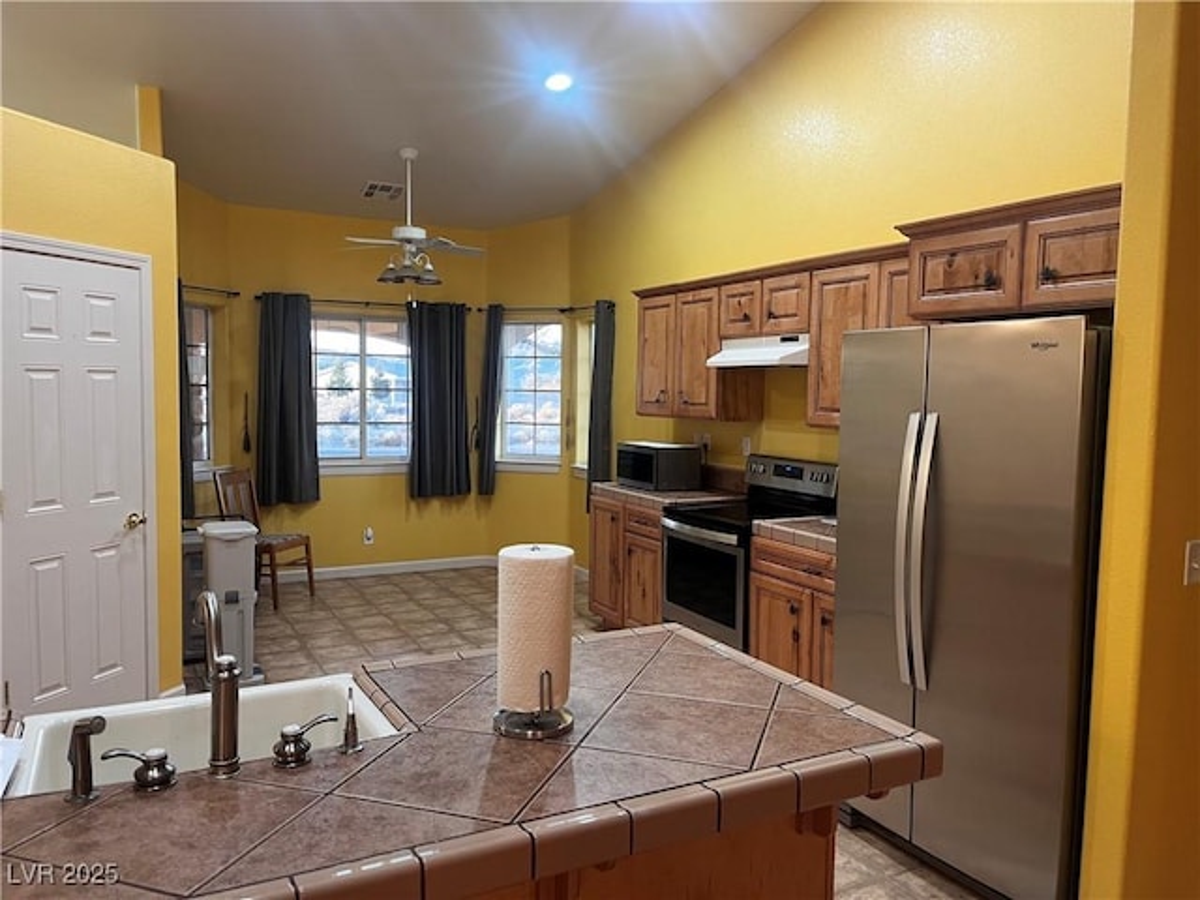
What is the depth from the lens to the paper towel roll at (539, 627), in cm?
143.8
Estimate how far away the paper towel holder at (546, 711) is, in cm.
146.9
